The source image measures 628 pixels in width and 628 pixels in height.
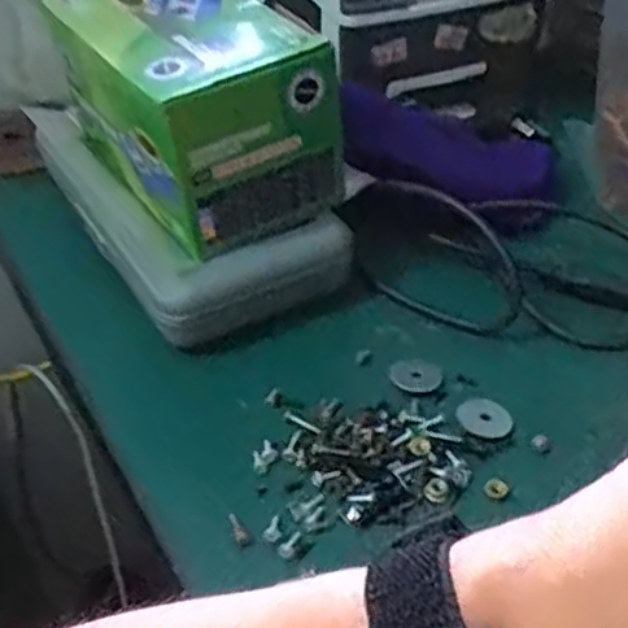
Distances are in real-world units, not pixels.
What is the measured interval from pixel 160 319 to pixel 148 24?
0.169 meters

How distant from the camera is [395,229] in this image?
21.67 inches

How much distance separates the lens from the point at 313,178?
1.633ft

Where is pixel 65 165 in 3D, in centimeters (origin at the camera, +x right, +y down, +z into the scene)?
(-16.6, -9.9, 58.7)

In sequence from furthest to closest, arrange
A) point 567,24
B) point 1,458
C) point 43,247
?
point 1,458 > point 567,24 > point 43,247

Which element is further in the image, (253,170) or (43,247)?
(43,247)

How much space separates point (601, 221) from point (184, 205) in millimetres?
299

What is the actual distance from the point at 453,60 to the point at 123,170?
286 millimetres

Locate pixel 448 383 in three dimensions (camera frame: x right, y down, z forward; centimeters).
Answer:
(7.4, 3.8, 47.3)

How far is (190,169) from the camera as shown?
0.452 metres

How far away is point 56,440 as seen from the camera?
1.026 m

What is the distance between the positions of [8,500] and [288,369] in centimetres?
51.9

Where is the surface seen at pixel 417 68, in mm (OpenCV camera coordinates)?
(78, -185, 655)

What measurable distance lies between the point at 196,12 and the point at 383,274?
0.633ft

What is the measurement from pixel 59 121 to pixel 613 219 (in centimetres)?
38.9

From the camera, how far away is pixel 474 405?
0.451m

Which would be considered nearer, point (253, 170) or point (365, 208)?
point (253, 170)

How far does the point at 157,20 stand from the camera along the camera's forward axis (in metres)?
0.499

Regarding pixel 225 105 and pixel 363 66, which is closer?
pixel 225 105

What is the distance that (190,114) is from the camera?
1.431 feet

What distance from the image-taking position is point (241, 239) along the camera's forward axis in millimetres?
494

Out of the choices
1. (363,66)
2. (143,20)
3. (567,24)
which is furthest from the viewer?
(567,24)

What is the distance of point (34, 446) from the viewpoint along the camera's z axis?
1003 millimetres
